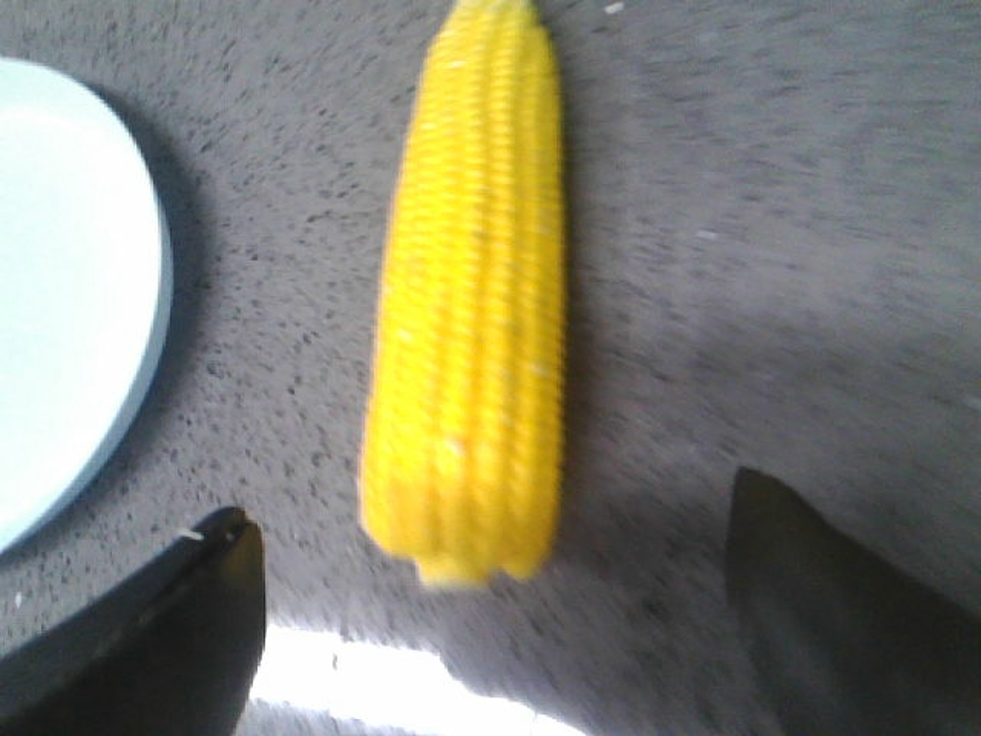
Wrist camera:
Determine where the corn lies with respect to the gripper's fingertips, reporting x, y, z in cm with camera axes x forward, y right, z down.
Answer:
5.6, -0.8, -0.8
